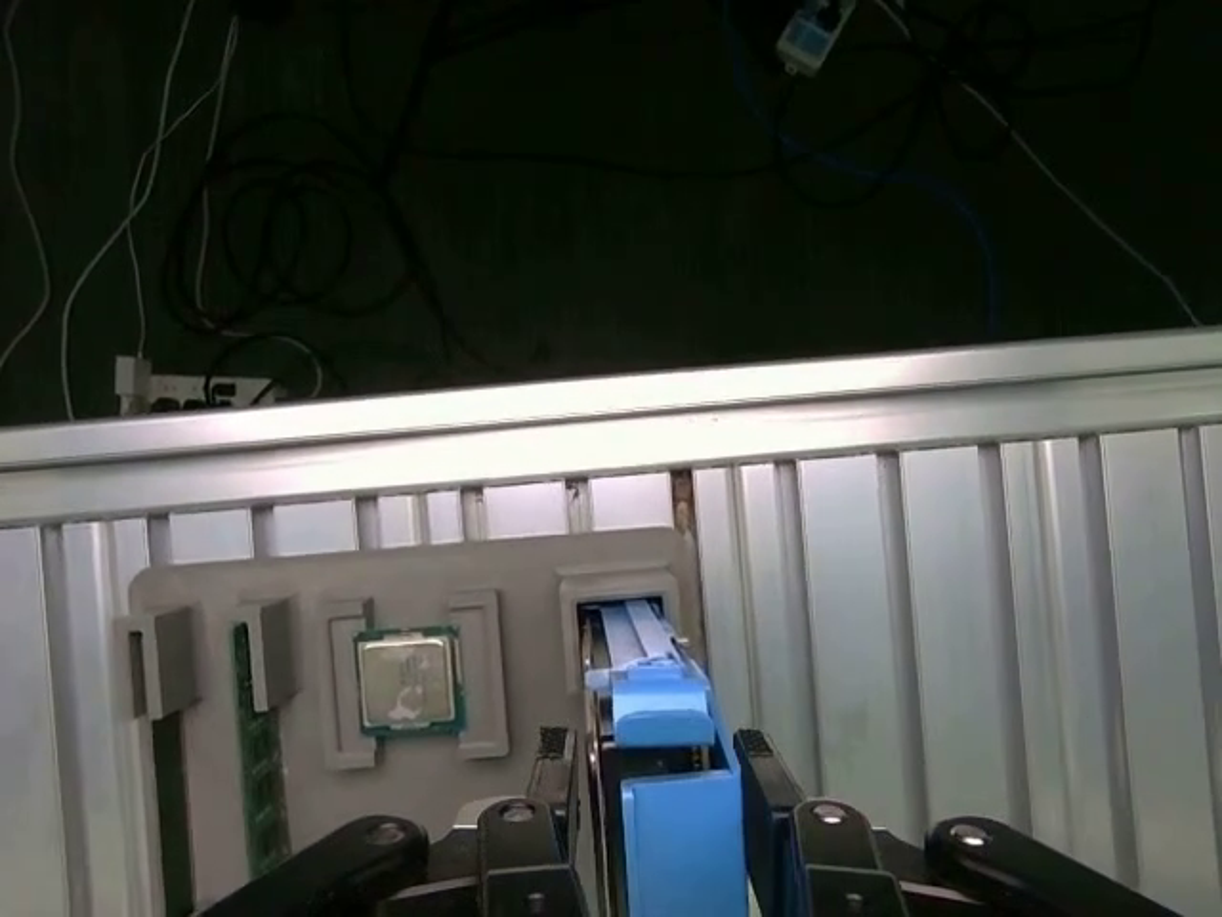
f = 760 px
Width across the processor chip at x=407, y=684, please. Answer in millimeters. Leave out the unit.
36

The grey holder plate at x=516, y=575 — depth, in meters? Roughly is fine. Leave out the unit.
0.28

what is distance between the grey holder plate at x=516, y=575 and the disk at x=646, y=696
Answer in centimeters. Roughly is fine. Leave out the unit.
14

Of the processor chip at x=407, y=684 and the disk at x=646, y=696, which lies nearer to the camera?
disk

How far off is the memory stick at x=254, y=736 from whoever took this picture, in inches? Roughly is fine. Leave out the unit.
10

